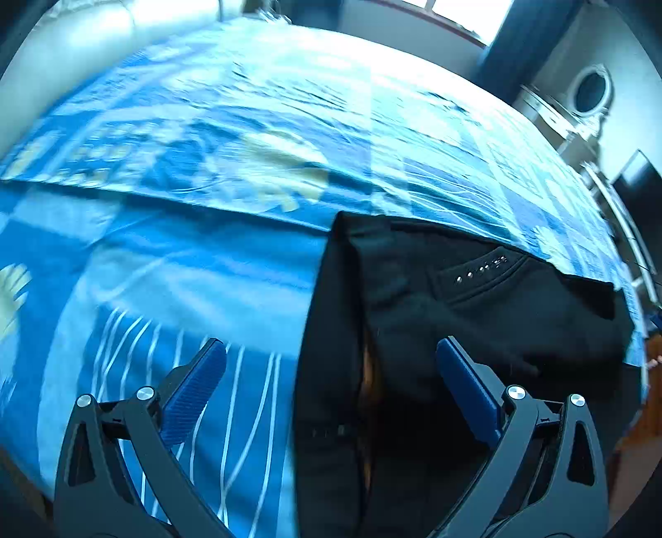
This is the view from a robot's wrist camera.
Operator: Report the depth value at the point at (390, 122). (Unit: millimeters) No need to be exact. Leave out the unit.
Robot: 331
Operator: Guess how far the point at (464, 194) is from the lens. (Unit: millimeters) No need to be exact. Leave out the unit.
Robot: 272
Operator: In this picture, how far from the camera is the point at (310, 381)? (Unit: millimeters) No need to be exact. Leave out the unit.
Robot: 126
